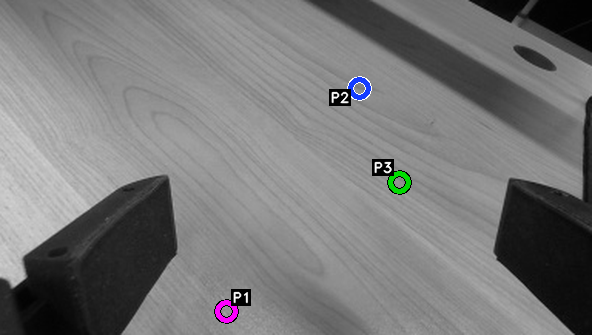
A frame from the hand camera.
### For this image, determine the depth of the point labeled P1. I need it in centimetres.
15.2 cm from the camera.

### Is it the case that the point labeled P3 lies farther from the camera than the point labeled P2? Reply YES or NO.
NO.

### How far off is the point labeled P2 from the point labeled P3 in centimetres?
Approximately 10.6 cm.

